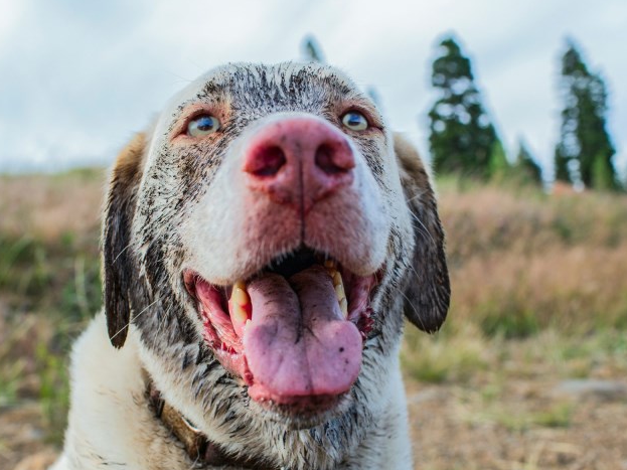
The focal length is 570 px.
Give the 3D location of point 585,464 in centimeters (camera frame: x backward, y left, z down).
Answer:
(-344, -164, 138)

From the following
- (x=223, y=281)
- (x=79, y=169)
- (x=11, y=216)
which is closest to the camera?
(x=223, y=281)

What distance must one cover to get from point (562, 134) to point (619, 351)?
2952 centimetres

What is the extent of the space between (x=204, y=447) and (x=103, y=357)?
580mm

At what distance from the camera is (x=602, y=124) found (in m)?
30.8

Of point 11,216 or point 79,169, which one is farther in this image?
point 79,169

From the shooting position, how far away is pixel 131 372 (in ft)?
6.44

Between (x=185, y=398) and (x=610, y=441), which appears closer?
(x=185, y=398)

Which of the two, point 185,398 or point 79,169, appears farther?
point 79,169

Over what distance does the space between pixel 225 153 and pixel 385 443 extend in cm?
116

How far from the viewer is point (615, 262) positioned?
8.78 metres

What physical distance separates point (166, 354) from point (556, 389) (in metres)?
3.97

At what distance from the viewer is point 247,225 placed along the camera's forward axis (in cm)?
139

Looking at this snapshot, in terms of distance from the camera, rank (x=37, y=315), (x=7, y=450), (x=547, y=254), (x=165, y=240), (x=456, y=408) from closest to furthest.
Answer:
1. (x=165, y=240)
2. (x=7, y=450)
3. (x=456, y=408)
4. (x=37, y=315)
5. (x=547, y=254)

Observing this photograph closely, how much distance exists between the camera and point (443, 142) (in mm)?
22425

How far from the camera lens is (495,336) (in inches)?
260

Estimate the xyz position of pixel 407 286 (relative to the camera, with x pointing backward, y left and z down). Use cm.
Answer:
(-227, -37, 20)

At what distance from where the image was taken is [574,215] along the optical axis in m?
11.7

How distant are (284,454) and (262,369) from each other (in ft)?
1.57

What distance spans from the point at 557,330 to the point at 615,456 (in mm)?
3480

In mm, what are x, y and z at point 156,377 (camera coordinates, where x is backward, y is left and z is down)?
(-1835, 506, 460)

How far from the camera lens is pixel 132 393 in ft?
6.22

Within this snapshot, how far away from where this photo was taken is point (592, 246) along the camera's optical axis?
10146 millimetres
